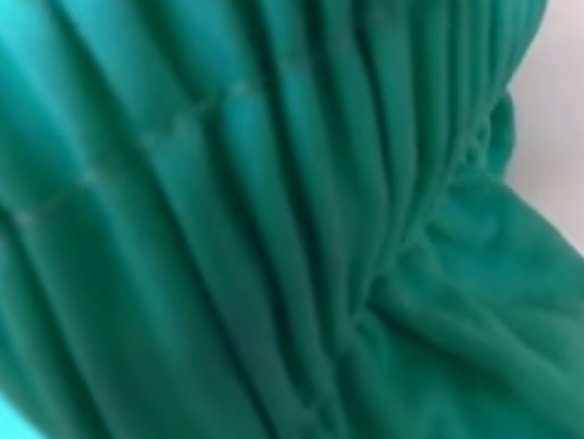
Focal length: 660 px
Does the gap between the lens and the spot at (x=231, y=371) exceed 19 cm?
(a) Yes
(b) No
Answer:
(b) No
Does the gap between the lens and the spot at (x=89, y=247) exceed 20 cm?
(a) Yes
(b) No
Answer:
(b) No
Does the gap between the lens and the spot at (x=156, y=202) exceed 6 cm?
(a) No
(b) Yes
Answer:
(b) Yes
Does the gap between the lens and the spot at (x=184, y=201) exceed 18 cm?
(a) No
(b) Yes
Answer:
(a) No
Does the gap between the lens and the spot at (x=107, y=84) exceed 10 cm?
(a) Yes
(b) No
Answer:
(b) No
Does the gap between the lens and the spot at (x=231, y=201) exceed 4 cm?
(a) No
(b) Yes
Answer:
(b) Yes
